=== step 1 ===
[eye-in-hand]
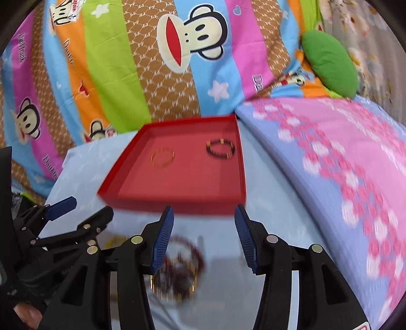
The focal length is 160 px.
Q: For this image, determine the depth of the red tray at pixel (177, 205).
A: 0.205 metres
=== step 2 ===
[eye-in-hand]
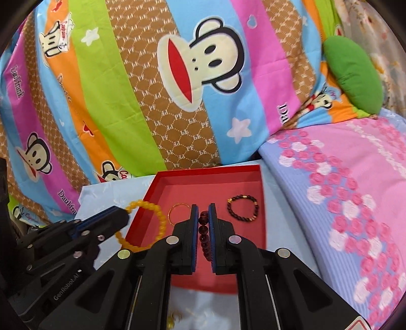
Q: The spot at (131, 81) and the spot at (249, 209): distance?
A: 0.374 metres
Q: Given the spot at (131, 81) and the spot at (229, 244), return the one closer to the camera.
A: the spot at (229, 244)
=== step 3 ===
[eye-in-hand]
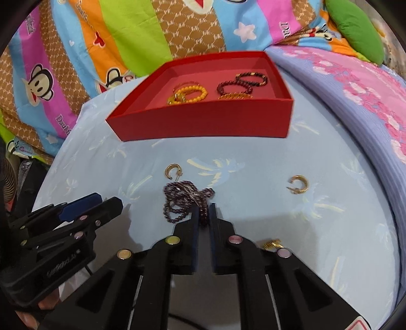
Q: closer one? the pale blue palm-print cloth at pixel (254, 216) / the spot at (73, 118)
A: the pale blue palm-print cloth at pixel (254, 216)
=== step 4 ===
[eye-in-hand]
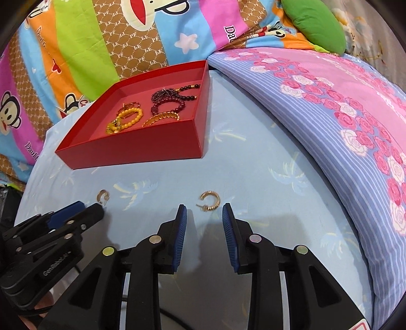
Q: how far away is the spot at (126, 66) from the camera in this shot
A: 0.305 metres
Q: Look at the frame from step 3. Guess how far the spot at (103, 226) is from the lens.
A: 0.145 metres
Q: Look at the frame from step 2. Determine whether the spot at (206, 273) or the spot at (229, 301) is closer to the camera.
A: the spot at (229, 301)
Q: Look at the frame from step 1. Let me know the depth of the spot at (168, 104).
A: 0.385 metres
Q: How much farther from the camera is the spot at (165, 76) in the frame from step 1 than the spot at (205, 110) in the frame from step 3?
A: 0.193 metres
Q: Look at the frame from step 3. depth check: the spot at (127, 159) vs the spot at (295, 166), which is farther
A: the spot at (127, 159)
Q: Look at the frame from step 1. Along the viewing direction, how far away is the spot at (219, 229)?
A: 0.208 metres
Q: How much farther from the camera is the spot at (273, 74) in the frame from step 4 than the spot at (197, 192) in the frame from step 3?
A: 0.062 metres
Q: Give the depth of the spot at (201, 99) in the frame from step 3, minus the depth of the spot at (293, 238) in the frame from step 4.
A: 0.141 metres
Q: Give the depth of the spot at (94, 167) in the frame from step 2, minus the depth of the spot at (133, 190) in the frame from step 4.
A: 0.273 metres
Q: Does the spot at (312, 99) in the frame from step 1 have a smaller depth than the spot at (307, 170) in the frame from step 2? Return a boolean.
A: false
